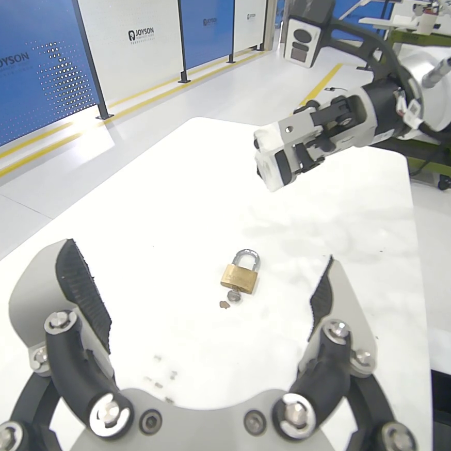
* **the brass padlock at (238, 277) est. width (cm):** 4.0
